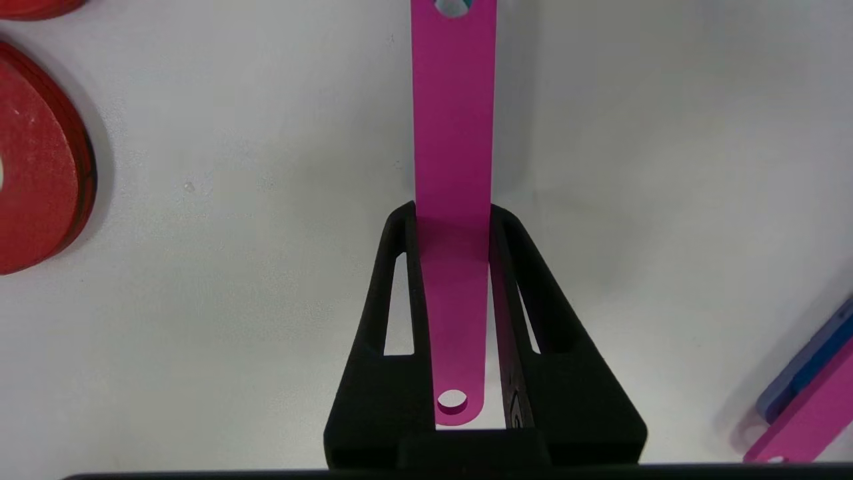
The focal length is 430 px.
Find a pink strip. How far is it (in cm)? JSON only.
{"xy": [451, 41], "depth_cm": 9.5}
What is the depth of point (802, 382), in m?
0.147
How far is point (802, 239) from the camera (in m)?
0.137
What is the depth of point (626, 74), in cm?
12.1
